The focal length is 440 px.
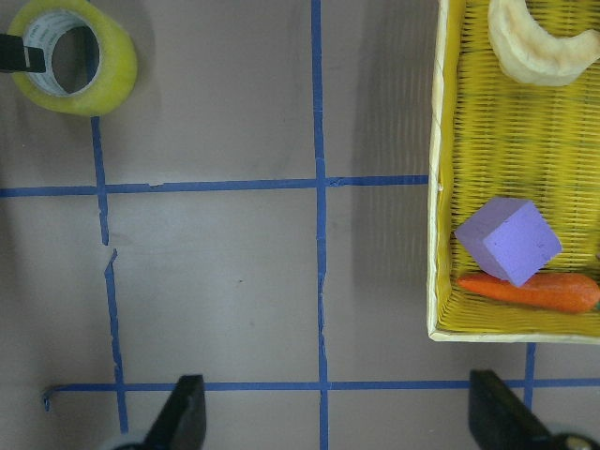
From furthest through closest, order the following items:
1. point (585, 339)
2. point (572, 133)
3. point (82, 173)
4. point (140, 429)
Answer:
point (140, 429) → point (82, 173) → point (572, 133) → point (585, 339)

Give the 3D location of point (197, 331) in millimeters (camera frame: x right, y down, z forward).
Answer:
(-120, 121, 503)

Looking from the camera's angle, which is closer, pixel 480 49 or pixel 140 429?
pixel 480 49

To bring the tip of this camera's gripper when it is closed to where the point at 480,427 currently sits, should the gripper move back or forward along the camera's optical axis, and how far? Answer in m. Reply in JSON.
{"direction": "back", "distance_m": 0.024}

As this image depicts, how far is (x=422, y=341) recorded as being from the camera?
494 mm

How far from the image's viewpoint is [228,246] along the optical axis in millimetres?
485

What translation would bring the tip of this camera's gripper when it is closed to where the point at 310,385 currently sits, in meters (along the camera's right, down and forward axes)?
(-0.001, 0.128, 0.347)

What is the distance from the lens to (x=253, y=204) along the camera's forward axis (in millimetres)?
477

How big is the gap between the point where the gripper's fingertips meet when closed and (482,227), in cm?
30.7

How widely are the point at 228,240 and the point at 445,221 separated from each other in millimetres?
231

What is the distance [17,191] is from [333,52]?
380 mm

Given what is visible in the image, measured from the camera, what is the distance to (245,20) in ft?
1.465

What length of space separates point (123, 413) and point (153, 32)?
17.31 inches

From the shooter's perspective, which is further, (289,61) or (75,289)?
(75,289)

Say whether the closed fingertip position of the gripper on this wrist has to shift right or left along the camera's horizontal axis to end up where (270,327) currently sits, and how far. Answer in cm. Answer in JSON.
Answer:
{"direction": "left", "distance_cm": 4.7}

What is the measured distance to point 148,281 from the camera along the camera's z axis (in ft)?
1.628

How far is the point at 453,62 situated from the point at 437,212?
0.147 m

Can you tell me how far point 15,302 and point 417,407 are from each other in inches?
19.16

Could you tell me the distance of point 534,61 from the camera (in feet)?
1.290

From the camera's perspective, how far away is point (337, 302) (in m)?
0.490

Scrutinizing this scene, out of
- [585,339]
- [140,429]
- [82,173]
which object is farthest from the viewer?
[140,429]

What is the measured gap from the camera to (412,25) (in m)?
0.441

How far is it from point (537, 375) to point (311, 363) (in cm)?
25.9

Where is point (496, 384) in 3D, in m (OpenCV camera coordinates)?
(0.059, 0.048, 0.132)

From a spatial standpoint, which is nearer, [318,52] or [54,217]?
[318,52]

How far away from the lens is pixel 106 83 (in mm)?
419

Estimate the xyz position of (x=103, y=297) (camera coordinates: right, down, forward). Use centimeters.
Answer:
(-22.8, 8.2, 50.2)
